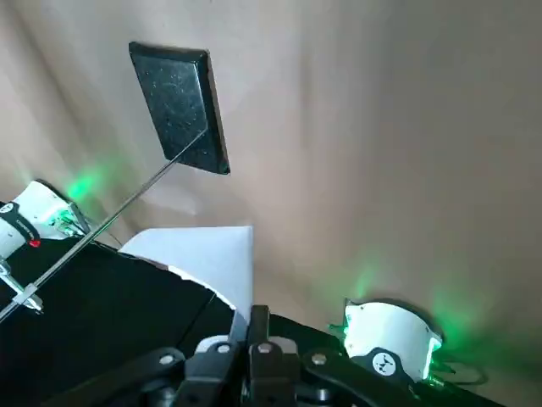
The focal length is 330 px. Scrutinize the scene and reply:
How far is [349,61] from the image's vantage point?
361 millimetres

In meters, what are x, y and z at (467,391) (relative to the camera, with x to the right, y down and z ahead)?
(0.437, 0.416, 0.726)

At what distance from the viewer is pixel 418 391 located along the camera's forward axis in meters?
0.73

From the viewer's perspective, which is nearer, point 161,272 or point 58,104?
point 58,104

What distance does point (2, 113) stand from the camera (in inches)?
31.97

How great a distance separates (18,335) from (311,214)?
38.39 inches

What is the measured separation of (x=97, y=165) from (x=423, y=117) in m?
0.72

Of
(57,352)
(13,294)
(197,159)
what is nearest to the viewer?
(197,159)

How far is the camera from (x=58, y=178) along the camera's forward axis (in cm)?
93.2

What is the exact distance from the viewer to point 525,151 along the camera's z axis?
0.34 meters

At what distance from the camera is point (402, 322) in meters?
0.59

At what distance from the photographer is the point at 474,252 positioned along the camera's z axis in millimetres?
462

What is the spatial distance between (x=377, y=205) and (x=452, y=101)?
18.2cm

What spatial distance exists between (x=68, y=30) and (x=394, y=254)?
637 millimetres

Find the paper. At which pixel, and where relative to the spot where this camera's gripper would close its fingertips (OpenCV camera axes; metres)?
(208, 258), offset (-0.021, -0.030, -0.002)

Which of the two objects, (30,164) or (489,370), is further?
(30,164)

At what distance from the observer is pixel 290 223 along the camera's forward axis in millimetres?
600

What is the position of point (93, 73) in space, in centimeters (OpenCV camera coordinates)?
(-30.8, -22.7, 56.1)
